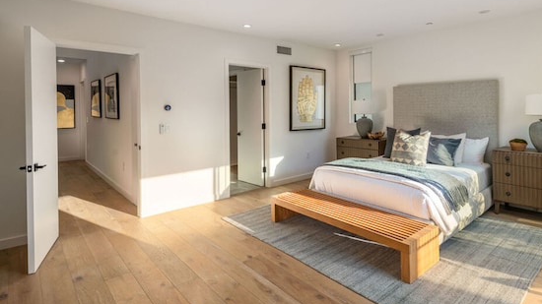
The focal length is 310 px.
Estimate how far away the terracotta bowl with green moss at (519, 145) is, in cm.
381.1
